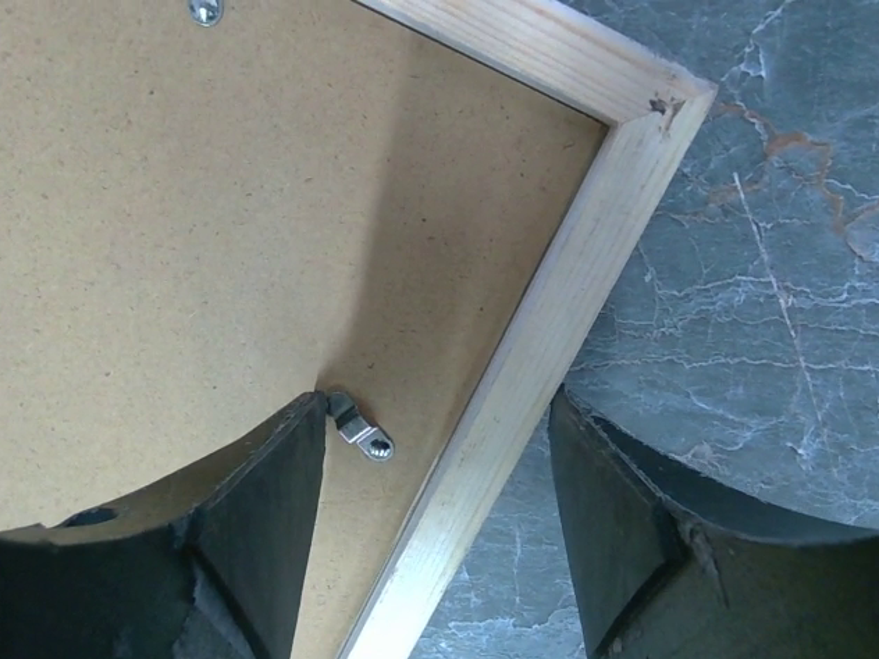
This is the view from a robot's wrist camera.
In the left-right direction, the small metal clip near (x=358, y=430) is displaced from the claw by 2 centimetres left.
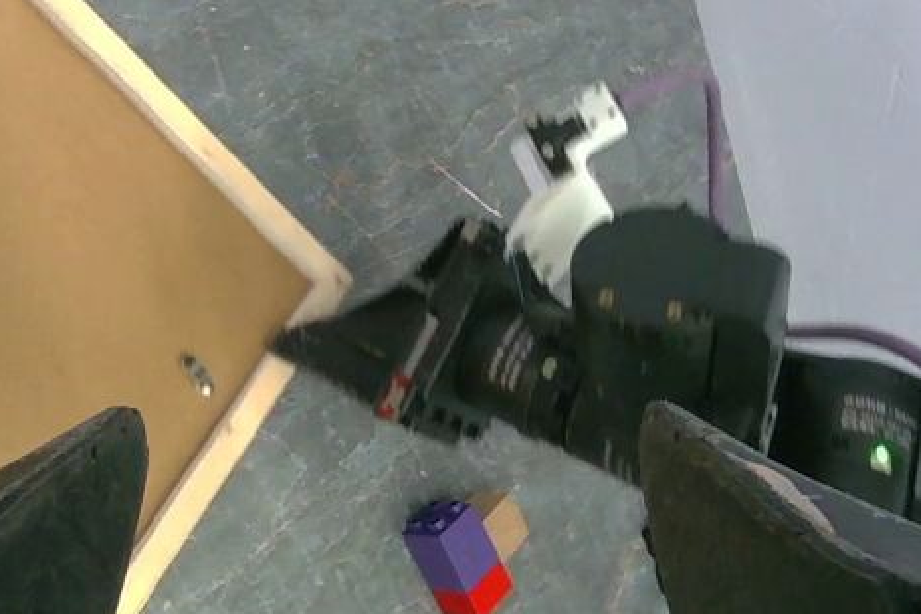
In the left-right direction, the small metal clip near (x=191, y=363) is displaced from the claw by 10 centimetres left.
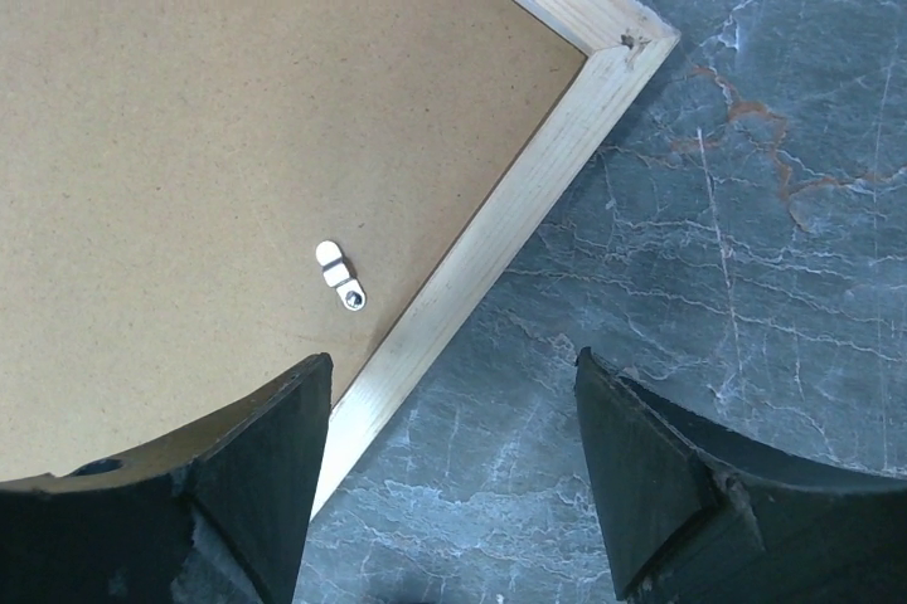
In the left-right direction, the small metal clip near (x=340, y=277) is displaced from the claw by 3 centimetres left.
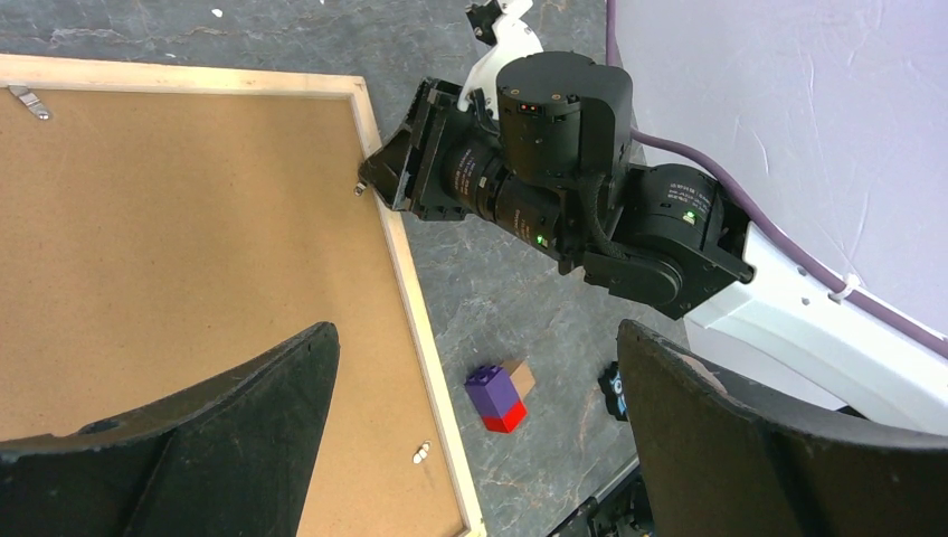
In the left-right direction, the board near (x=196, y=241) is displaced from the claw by 19 centimetres left.
